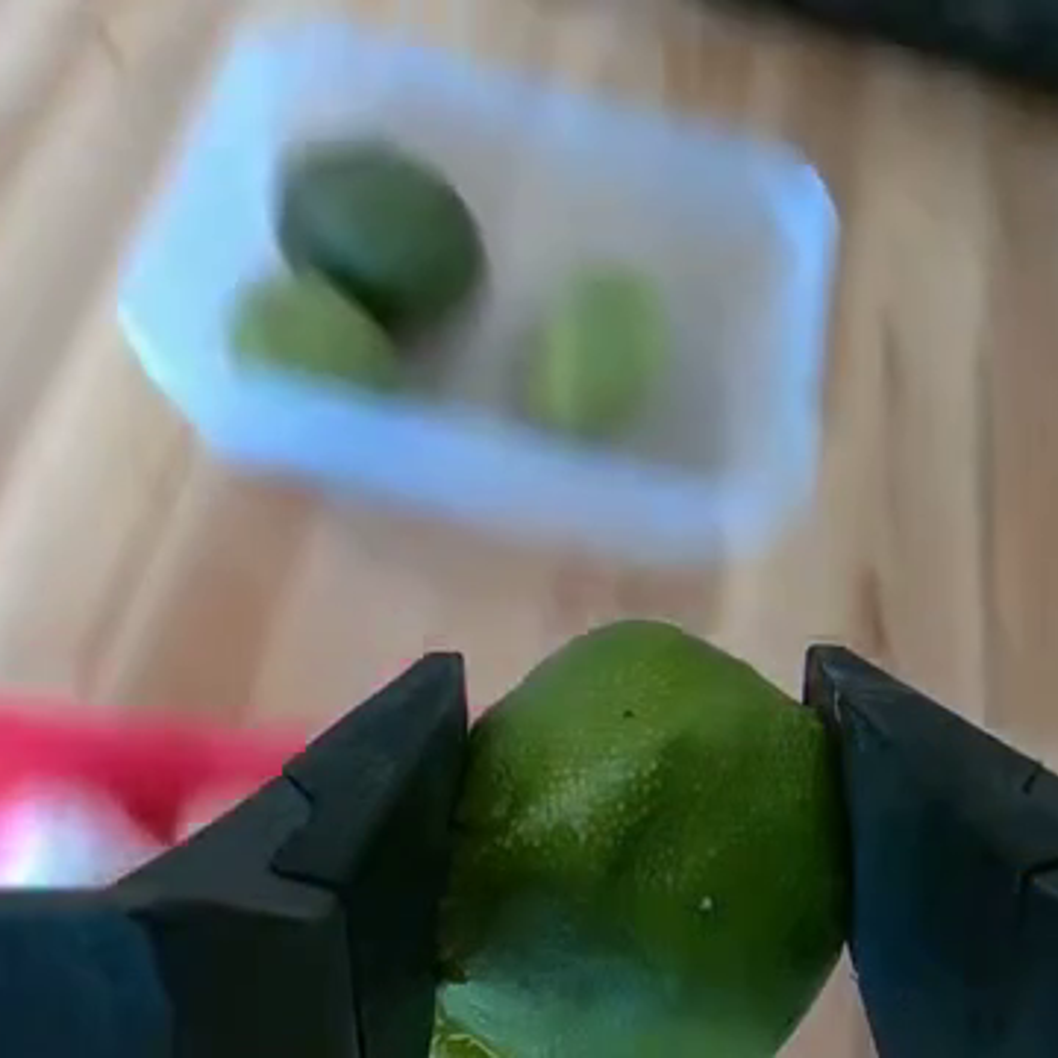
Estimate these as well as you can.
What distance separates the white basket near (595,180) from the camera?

~34.9 cm

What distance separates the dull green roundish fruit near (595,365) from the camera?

~30.5 cm

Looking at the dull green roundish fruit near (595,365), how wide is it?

~4.2 cm

